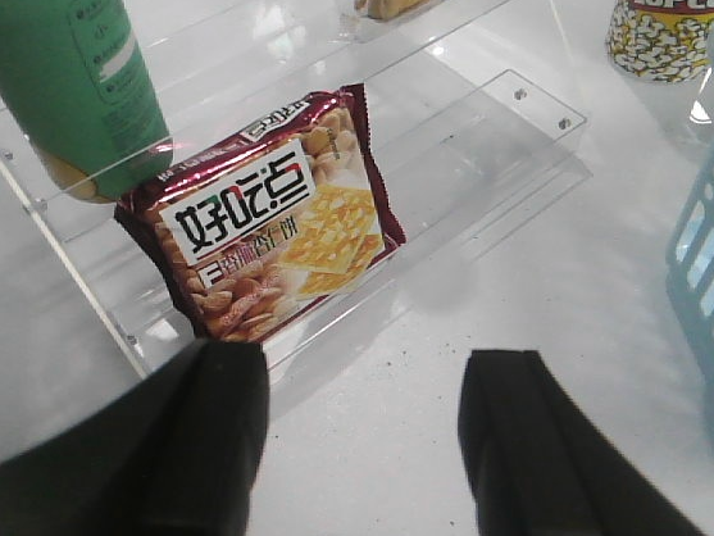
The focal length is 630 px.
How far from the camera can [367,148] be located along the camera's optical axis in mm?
357

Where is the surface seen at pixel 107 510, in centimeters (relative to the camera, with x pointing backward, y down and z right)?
(-7.2, 2.7, -2.8)

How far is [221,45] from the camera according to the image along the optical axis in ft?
1.861

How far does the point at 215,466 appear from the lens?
3.32 inches

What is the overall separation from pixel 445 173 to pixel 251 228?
195mm

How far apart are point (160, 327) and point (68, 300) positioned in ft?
0.225

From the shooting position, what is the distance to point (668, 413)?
36.2 cm

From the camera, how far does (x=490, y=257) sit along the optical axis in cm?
42.7

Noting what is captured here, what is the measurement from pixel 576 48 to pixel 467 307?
29.2cm

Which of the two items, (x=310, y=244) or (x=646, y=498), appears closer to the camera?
(x=646, y=498)

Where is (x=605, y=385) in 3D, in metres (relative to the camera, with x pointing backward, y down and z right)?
(-0.372, 0.069, 0.146)

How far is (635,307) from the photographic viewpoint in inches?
15.79

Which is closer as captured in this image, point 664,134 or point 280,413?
point 280,413

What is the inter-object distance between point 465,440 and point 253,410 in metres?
0.037

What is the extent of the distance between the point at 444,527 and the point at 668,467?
0.417ft

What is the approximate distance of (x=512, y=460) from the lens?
0.277 ft

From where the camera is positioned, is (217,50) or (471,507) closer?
(471,507)

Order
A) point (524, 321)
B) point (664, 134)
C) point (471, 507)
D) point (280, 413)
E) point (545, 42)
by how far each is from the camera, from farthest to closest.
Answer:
point (545, 42) > point (664, 134) > point (524, 321) > point (280, 413) > point (471, 507)

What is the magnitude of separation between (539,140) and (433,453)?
0.263 meters

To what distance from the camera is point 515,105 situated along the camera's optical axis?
51.1 cm

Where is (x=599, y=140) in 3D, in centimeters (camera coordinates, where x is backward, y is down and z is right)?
(-48.6, -10.0, 18.9)

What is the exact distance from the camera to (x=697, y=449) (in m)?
0.349

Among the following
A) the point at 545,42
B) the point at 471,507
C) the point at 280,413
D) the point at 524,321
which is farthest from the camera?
the point at 545,42
